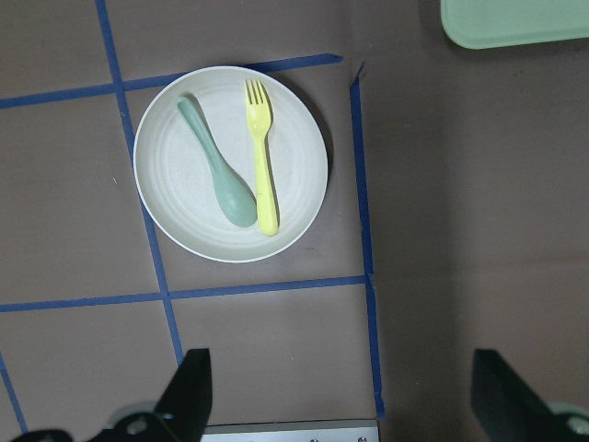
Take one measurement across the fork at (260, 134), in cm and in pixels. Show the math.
Actual size ≈ 16.1 cm
Edge pixels: (256, 80), (268, 235)
Size in the image = √((268 - 256)² + (235 - 80)²) = 155 px
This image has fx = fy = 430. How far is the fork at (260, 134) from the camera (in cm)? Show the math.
Depth = focal length × actual size / size in the image = 430 × 16.1 / 155 = 44.7 cm
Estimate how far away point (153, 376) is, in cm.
54.8
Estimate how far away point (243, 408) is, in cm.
55.3
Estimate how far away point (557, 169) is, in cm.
44.3
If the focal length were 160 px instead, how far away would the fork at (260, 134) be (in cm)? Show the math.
Depth = focal length × actual size / size in the image = 160 × 16.1 / 155 = 16.6 cm
